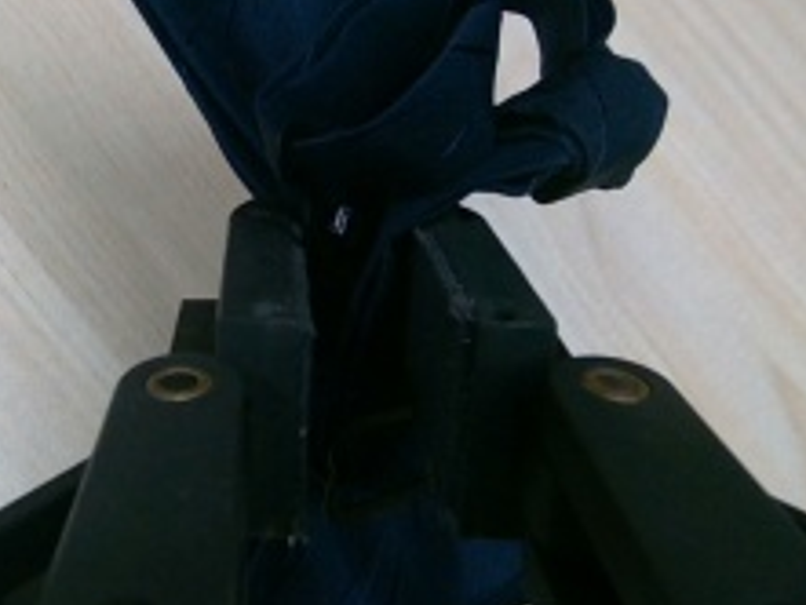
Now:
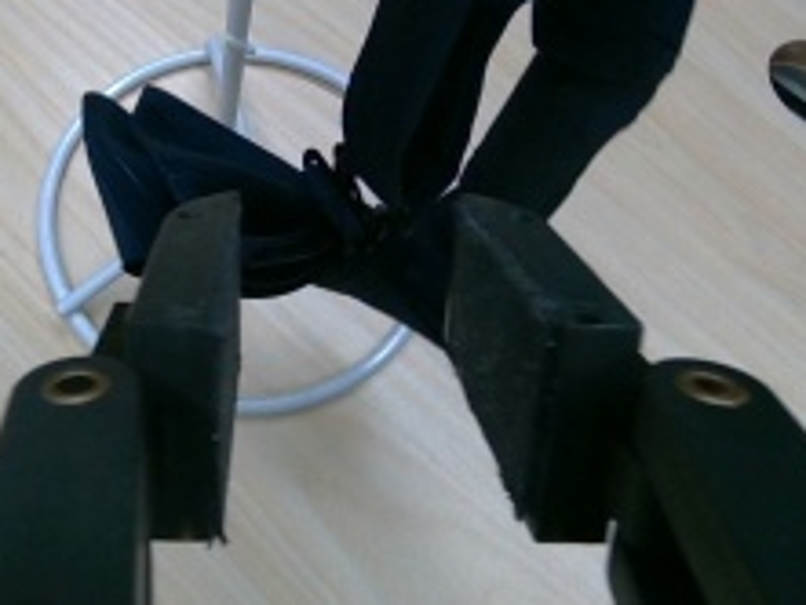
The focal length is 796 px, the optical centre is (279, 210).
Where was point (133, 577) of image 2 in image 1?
on the gripper
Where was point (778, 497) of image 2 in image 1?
on the gripper
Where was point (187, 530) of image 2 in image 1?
on the gripper
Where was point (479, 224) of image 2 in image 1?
on the gripper
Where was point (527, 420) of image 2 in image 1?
on the gripper
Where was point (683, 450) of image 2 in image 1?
on the gripper
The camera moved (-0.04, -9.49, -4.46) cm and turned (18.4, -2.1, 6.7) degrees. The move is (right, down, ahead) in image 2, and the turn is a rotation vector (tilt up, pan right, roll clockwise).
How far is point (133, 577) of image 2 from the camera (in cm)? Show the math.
Match in image 1: it moves with the camera, so can't triangulate
Depth ≈ 5.0 cm
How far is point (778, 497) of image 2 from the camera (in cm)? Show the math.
Match in image 1: it moves with the camera, so can't triangulate
Depth ≈ 5.7 cm
